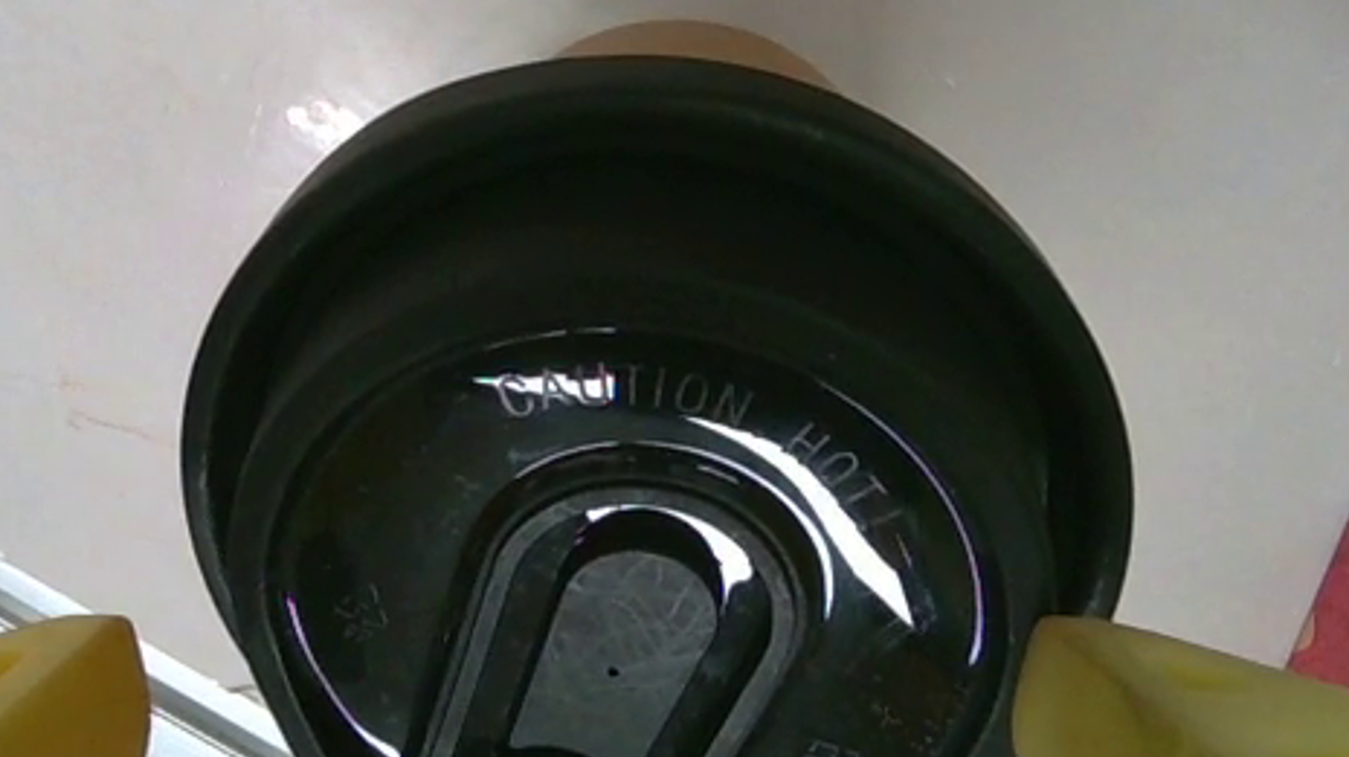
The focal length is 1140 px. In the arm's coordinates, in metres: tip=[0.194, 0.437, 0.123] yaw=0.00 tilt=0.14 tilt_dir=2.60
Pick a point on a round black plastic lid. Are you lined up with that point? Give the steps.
Round black plastic lid: at (662, 413)
Spot straight below the gripper: (589, 650)
Error right in the image ≈ 0.005 m
Error up in the image ≈ 0.023 m
Image right, in the arm's axes = (cos(yaw), sin(yaw)) = (cos(0.00), sin(0.00)) = (1.000, 0.000)
Image up, in the arm's axes = (-sin(yaw), cos(yaw)) = (0.000, 1.000)
Move = error right × image right + error up × image up = 0.005 × (1.000, 0.000) + 0.023 × (0.000, 1.000) = (0.005, 0.023) m
Target = tip + move = (0.194, 0.437) + (0.005, 0.023) = (0.199, 0.460) m
Distance to move = √(0.005² + 0.023²) = 0.024 m
Lined up (within 0.02 m)? 0.024 ≥ 0.02, so no
